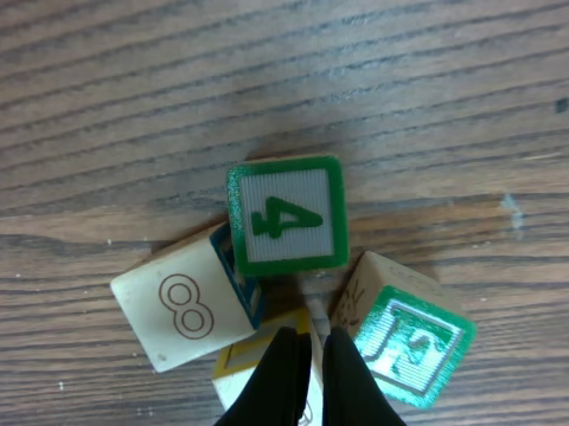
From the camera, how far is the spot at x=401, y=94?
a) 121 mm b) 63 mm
a) 121 mm
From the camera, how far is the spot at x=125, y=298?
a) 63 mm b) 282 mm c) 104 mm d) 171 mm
c) 104 mm
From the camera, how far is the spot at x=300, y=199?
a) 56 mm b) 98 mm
b) 98 mm
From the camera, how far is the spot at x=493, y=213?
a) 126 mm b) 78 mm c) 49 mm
a) 126 mm
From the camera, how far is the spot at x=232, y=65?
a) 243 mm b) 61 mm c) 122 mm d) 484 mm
c) 122 mm
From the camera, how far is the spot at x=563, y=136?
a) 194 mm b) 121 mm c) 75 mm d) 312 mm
b) 121 mm
